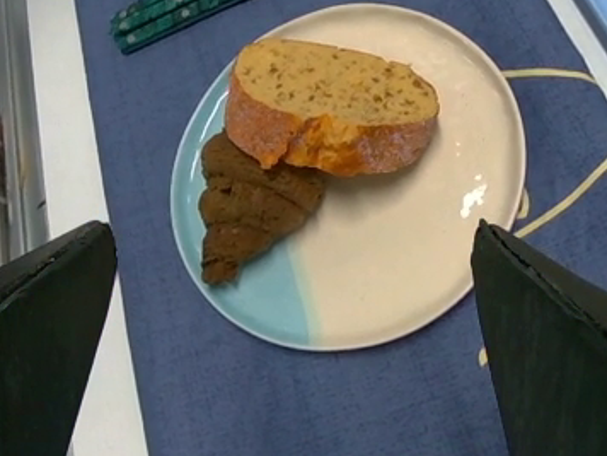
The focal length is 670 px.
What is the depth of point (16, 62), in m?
0.527
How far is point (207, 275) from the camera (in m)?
0.367
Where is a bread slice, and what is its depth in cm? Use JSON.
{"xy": [338, 111], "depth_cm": 33.7}
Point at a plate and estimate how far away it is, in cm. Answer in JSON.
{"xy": [375, 267], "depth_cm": 35.5}
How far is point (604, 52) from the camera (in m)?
0.363
